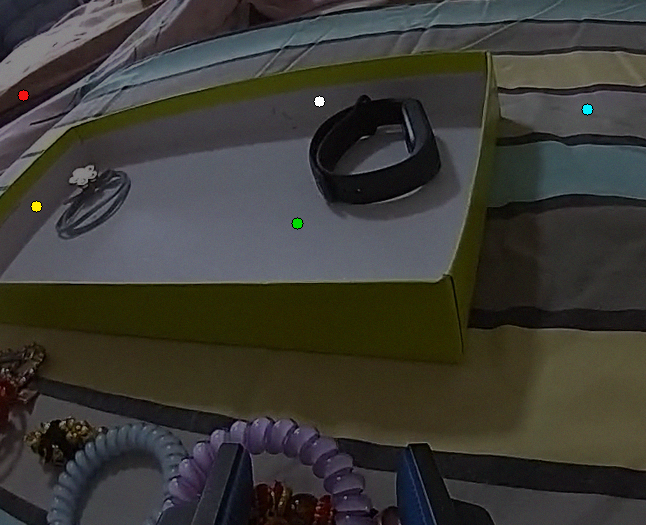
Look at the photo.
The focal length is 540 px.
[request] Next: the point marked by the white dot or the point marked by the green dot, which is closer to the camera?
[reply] The point marked by the green dot
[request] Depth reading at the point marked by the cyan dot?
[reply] 231 mm
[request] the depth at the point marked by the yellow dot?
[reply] 319 mm
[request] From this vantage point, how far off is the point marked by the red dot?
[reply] 833 mm
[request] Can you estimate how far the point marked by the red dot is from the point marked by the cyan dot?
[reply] 920 mm
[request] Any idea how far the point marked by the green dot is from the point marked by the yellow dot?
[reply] 201 mm
